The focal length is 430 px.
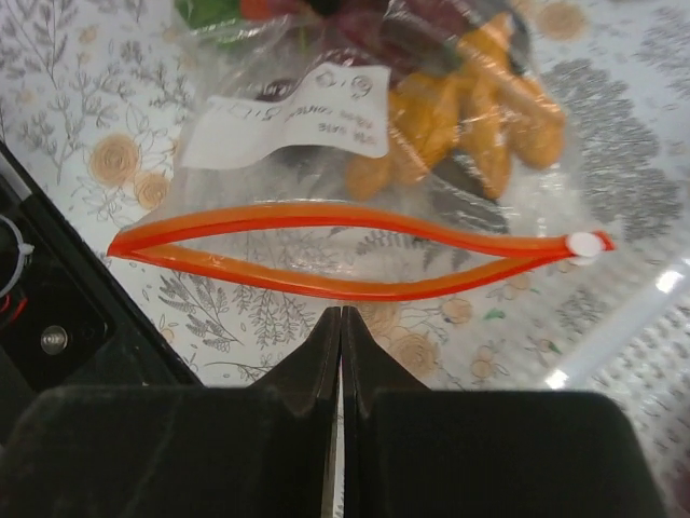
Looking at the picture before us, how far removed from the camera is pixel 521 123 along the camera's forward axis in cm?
23.0

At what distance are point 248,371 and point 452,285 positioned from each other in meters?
0.143

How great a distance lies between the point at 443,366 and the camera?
26.7cm

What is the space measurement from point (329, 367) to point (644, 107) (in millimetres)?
299

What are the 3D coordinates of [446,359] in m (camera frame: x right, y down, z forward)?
(0.064, 0.061, 0.267)

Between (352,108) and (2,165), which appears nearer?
(352,108)

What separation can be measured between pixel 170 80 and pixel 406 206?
202 millimetres

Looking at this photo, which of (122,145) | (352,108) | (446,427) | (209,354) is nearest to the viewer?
(446,427)

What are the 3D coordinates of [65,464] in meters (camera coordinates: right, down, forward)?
(-0.020, 0.015, 0.030)

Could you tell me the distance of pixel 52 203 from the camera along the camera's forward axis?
12.25 inches

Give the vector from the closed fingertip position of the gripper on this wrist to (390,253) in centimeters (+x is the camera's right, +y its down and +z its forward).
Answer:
(3.1, -2.6, 13.0)

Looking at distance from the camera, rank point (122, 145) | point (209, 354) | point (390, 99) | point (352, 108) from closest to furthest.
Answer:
point (352, 108), point (390, 99), point (209, 354), point (122, 145)

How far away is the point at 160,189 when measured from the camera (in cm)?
30.3

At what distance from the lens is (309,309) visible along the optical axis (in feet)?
0.920

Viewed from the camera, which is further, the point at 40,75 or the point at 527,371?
the point at 40,75

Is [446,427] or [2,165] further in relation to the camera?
[2,165]

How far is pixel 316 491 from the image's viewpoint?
0.061 metres

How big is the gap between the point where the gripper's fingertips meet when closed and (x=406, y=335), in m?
0.132

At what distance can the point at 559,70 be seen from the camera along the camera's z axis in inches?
11.20

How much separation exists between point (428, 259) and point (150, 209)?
19.9 cm

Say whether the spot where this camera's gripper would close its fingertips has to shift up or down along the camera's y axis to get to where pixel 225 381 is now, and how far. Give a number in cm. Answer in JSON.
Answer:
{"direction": "down", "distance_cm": 5.9}

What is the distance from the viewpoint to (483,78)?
228 mm

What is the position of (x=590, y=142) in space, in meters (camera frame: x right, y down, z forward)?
(0.161, -0.079, 0.276)

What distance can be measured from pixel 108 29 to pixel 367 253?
0.880 ft

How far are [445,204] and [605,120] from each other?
0.124 m

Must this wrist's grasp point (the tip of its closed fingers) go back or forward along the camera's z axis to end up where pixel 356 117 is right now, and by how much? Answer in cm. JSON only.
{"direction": "forward", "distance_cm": 4.6}

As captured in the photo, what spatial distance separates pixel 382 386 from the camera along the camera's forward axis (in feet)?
0.262
